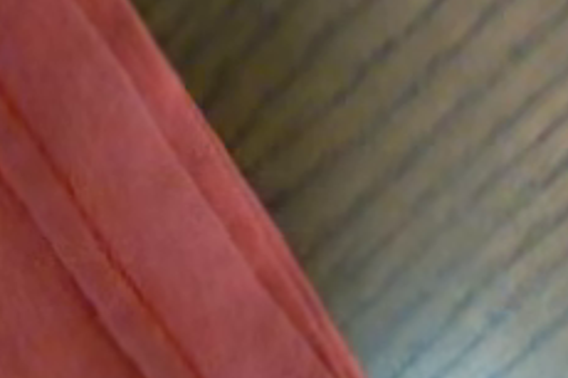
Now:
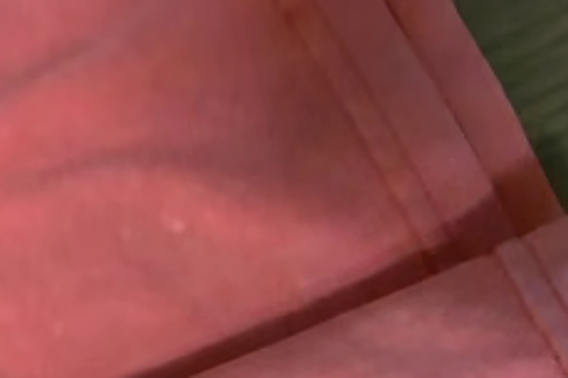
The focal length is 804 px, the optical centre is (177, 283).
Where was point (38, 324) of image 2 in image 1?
out of view
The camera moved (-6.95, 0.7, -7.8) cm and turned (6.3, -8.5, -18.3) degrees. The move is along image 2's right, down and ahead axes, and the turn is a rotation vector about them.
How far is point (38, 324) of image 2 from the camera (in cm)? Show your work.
In image 1: out of view, so can't triangulate
Estimated depth ≈ 19.9 cm
